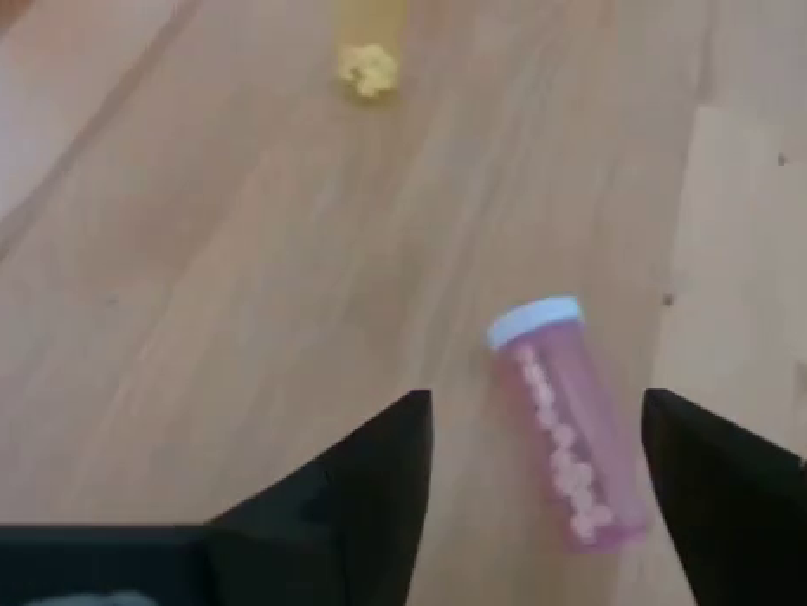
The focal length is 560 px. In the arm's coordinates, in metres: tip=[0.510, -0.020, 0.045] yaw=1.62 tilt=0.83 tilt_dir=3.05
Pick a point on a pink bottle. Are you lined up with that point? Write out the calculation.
Pink bottle: at (561, 444)
Spot straight below the gripper: (494, 462)
Offset right in the image ≈ 0.019 m
Offset up in the image ≈ 0.005 m
Image right, in the arm's axes = (cos(yaw), sin(yaw)) = (cos(1.62), sin(1.62)) = (-0.049, 0.999)
Image up, in the arm's axes = (-sin(yaw), cos(yaw)) = (-0.999, -0.049)
Move = offset right × image right + offset up × image up = 0.019 × (-0.049, 0.999) + 0.005 × (-0.999, -0.049) = (-0.006, 0.019) m
Goal = tip + move = (0.510, -0.020) + (-0.006, 0.019) = (0.504, -0.001) m
Length of the move = √((-0.006)² + 0.019²) = 0.01992 m
Lined up (within 0.02 m)? 0.01992 < 0.02, so yes
